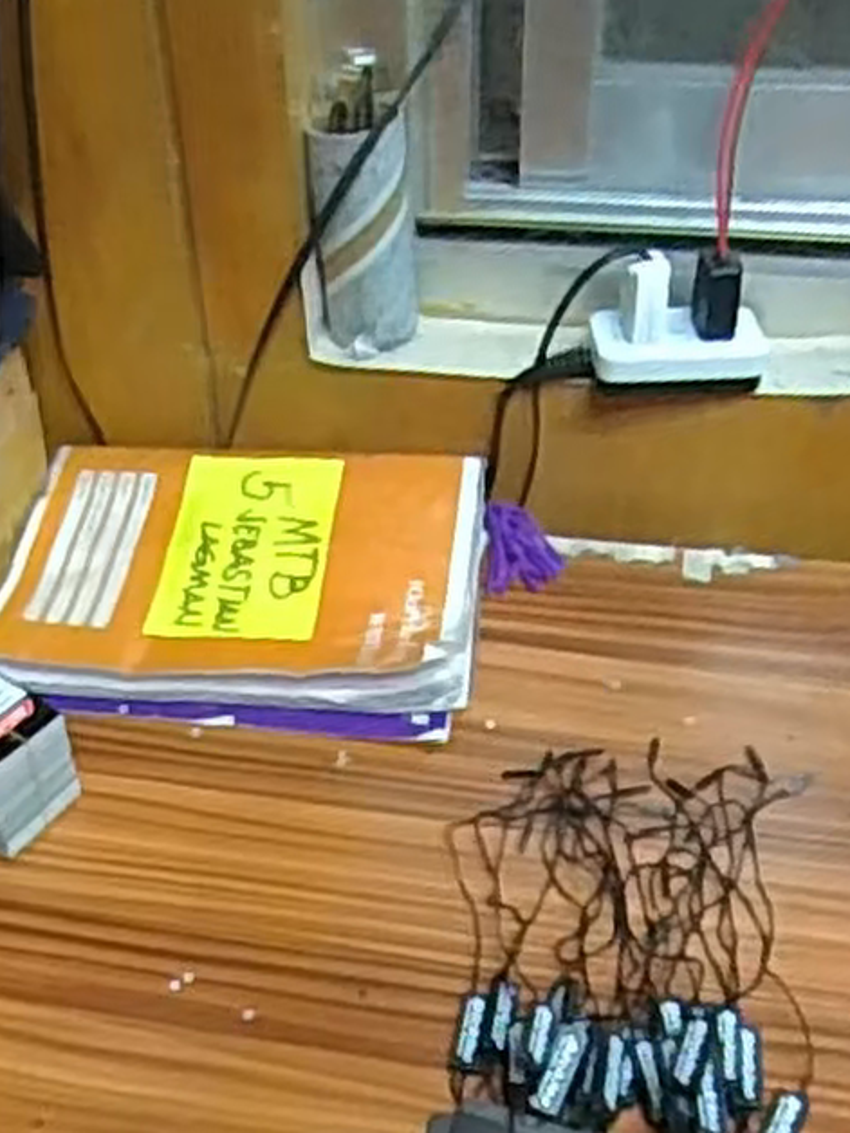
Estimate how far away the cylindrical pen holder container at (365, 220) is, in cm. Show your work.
Edges: (355, 131), (371, 354)
True size ≈ 9.8 cm
Size in the image = √((371 - 355)² + (354 - 131)²) = 224 px
Focal length ≈ 1370 px
Distance from the camera = focal length · true size / size in the image = 1370 · 9.8 / 224 = 59.9 cm
